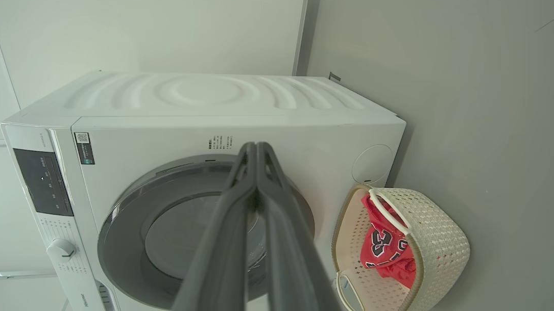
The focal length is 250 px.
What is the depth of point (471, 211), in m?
0.426
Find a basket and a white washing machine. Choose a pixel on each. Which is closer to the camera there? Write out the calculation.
Basket: pixel (437, 273), depth ≈ 37.2 cm
White washing machine: pixel (126, 143), depth ≈ 45.8 cm
Depths: 37.2 < 45.8
Answer: basket
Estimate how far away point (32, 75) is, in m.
0.917
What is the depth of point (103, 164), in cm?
47.5
